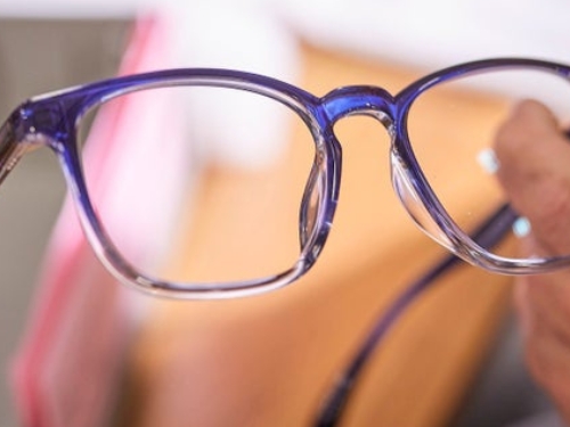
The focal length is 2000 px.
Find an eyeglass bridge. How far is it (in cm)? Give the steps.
Location: (360, 104)
Edges: (322, 100), (393, 106)
Apparent size = sqrt((393 - 322)^2 + (106 - 100)^2) = 71 px
True size ≈ 1.7 cm
Distance from the camera = focal length * true size / apparent size = 2000 * 1.7 / 71 = 47.9 cm
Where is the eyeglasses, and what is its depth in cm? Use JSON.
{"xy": [311, 189], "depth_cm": 49.1}
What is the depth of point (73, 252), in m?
0.555
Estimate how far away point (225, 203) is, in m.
0.681
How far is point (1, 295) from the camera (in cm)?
60.3
